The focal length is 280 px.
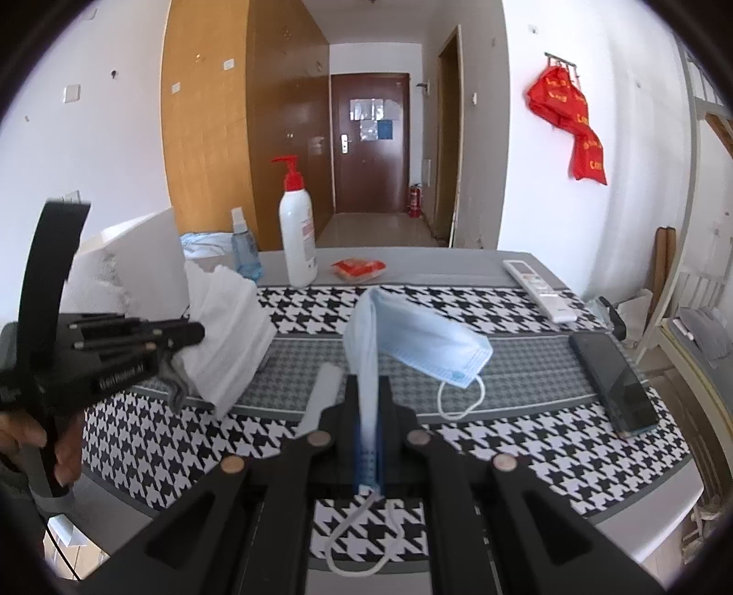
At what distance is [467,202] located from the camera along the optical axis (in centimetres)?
171.0

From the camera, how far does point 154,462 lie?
6.70 inches

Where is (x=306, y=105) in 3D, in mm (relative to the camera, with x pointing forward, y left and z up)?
(2020, 554, 1886)

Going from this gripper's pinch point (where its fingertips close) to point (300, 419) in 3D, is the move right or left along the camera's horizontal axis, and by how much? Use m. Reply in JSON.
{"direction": "left", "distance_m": 0.059}

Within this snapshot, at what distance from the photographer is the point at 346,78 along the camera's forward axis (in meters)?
2.73

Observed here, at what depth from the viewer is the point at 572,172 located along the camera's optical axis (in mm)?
1020

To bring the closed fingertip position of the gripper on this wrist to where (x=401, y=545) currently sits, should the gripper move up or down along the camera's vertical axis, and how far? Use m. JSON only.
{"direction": "down", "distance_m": 0.117}

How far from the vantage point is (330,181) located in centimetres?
343.1

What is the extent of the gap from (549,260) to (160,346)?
1.66 meters

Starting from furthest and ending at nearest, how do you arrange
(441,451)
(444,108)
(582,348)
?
(444,108), (582,348), (441,451)

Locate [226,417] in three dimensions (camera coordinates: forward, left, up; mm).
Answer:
(225, 131, -99)

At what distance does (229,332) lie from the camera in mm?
221

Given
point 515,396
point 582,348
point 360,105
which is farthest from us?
point 360,105

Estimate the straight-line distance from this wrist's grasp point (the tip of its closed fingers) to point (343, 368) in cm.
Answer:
15.5

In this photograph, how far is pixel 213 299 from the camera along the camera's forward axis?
0.22m

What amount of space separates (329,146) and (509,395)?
3.77 metres

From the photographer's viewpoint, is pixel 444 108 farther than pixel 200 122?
Yes

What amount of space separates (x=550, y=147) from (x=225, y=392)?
1533 mm

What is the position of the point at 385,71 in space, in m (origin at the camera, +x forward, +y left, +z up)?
(2.653, -0.233, 3.133)

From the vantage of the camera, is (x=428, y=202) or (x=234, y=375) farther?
(x=428, y=202)

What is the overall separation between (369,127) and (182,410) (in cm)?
384.7

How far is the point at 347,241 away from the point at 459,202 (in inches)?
49.88

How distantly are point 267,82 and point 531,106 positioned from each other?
4.791 feet

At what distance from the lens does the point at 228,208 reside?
4.420 ft

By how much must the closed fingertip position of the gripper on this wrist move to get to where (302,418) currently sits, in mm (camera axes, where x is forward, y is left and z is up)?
(99, 58, -58)

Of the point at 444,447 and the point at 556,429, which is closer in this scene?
the point at 444,447

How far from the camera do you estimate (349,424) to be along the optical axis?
0.284 ft
